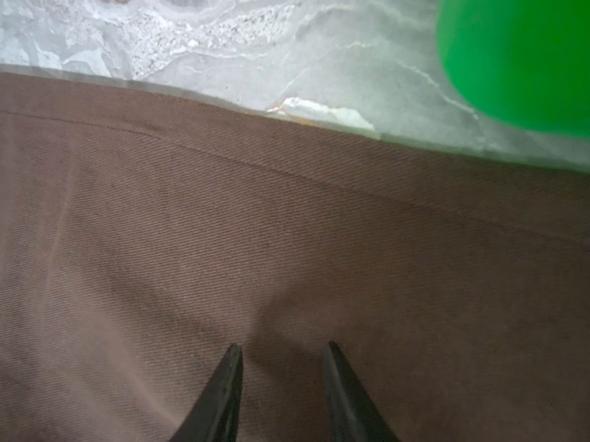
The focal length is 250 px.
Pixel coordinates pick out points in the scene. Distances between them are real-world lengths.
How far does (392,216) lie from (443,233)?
0.018 meters

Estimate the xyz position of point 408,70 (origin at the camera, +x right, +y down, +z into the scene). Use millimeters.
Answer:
(43, -54, 96)

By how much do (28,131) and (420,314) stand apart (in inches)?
8.99

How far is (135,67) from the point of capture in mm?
125

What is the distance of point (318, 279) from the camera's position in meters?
0.101

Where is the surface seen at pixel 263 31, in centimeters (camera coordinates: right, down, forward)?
(-1.4, -8.0, 11.0)

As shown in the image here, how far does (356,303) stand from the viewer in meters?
0.098

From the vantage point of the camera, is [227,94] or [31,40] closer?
[227,94]

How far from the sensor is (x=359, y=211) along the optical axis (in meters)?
0.099

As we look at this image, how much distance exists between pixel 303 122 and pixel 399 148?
40mm

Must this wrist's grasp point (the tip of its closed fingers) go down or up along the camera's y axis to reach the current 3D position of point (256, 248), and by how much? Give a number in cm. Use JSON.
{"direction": "up", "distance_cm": 3.8}

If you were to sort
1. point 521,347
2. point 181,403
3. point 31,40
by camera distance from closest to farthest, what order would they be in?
1. point 521,347
2. point 181,403
3. point 31,40

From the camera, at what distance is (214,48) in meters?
0.115

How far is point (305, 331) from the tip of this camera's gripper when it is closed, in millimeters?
14

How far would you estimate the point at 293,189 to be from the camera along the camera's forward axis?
0.105 metres

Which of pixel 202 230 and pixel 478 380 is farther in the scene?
pixel 202 230

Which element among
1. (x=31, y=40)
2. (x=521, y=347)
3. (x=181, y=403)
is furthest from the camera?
(x=31, y=40)

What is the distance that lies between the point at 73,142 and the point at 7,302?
3.77 inches

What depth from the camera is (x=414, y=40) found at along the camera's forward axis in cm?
9.6

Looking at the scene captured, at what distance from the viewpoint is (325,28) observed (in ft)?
0.340

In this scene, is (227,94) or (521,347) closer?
(521,347)

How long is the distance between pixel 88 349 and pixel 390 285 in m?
0.146

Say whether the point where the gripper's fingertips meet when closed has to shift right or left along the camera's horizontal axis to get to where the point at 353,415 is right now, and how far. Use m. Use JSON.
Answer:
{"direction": "right", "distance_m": 0.021}

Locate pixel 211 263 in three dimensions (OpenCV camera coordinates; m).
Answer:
(-0.038, 0.018, 0.111)

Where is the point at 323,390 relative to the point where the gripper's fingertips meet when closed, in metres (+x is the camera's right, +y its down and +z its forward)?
(0.017, 0.014, 0.004)

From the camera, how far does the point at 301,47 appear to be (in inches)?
4.16

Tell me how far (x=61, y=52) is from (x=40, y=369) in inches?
6.62
